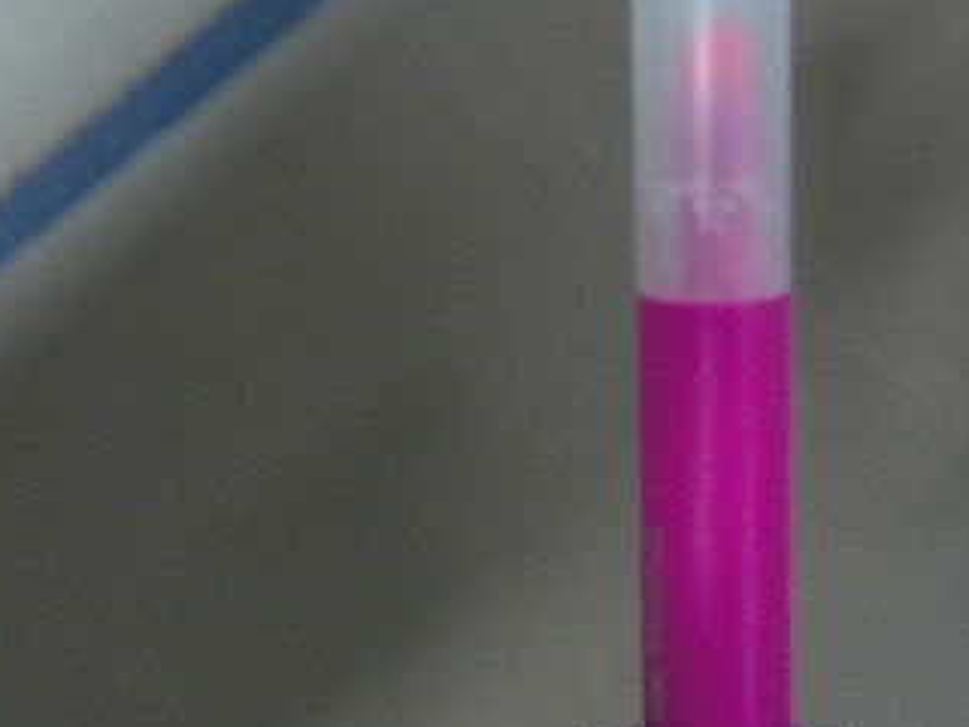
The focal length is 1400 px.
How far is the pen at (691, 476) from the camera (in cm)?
14.2
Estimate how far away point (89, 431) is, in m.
0.25
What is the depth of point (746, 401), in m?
0.14
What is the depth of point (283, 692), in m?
0.26
